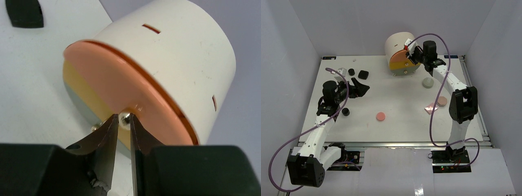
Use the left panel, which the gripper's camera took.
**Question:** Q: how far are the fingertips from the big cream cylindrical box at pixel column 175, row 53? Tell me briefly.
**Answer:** Something like 8.3 centimeters.

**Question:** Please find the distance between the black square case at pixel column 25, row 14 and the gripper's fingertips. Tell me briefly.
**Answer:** Approximately 35.2 centimeters.

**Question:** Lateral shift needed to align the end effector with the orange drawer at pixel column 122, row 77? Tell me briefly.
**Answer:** Approximately 0.2 centimeters to the left.

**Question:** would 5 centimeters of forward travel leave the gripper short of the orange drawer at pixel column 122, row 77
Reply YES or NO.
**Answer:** NO

